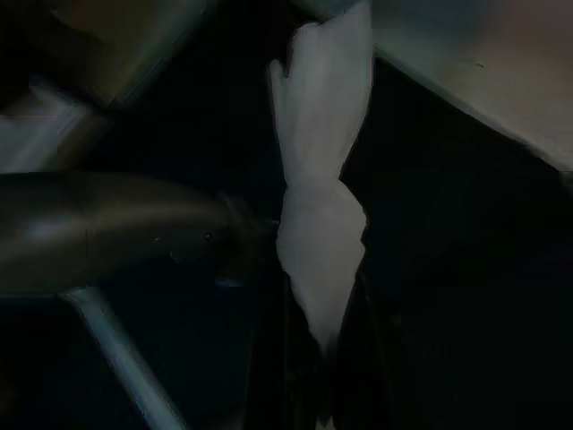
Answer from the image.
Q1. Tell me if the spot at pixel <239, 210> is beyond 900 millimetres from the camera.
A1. no

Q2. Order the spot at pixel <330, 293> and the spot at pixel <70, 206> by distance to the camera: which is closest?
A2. spot at pixel <330, 293>

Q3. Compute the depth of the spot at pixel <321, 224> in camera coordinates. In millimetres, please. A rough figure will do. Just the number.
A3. 75

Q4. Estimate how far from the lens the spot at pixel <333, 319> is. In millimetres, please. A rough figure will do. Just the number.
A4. 73

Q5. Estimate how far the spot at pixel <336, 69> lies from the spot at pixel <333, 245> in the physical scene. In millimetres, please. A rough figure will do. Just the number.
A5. 51

